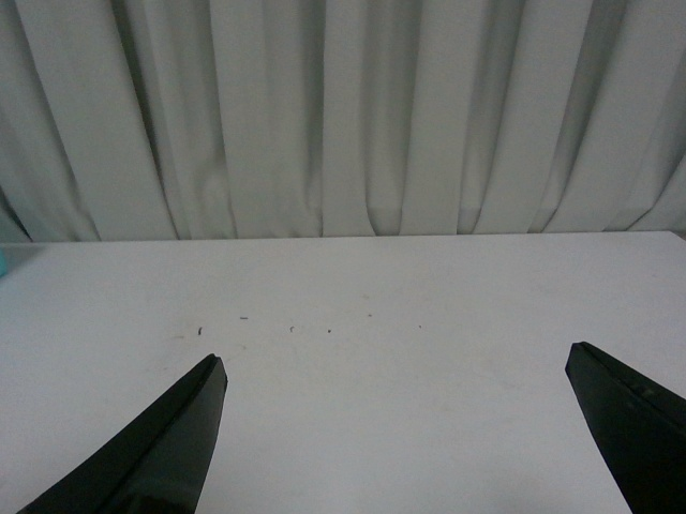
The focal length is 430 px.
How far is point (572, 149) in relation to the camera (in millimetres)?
607

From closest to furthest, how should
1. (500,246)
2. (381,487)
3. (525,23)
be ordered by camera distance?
1. (381,487)
2. (525,23)
3. (500,246)

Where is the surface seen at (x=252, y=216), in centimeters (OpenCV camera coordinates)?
(-13.5, -6.7, 63.4)

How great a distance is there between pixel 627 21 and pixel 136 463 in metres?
0.64

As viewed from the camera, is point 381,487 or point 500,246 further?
point 500,246

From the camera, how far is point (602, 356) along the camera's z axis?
3.51 inches

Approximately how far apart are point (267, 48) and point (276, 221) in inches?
9.31

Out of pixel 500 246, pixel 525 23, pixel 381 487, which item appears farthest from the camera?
pixel 500 246

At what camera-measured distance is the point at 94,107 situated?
53.4 cm

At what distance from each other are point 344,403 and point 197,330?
0.21 meters

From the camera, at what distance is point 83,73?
509 mm

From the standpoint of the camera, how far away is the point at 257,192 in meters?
0.61

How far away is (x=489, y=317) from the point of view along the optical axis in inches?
21.19

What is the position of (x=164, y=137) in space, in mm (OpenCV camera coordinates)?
(-243, -170, 578)

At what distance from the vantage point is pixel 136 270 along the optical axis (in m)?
0.65

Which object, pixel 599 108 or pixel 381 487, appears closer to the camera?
pixel 381 487

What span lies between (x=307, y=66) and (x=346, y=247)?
11.21 inches

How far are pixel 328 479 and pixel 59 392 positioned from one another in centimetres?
30.0

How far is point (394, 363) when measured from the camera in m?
0.47

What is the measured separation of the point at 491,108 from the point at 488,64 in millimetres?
56

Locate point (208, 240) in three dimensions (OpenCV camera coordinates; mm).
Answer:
(-222, -36, 702)

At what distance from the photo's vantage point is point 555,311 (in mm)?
550
